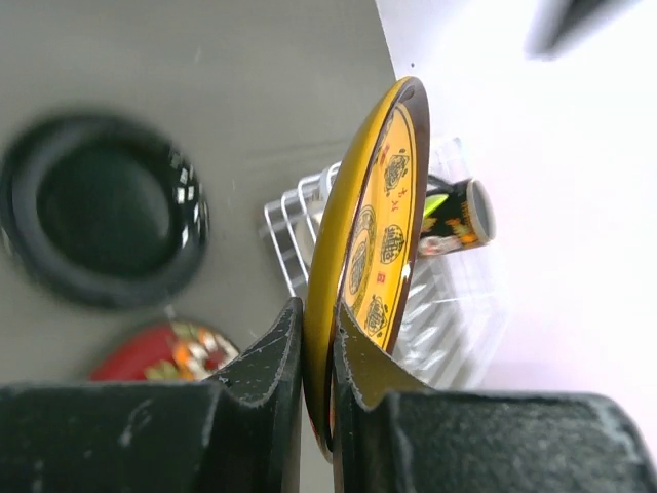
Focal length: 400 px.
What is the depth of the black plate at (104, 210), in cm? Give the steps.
Real size ≈ 14.1 cm
Edges: (104, 115), (104, 305)
Size in pixels = 305 - 115 = 190 px
Distance = focal length * real size / size in pixels = 400 * 14.1 / 190 = 29.7 cm
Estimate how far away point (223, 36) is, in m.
0.42
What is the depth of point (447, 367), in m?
0.71
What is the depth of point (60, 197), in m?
0.27
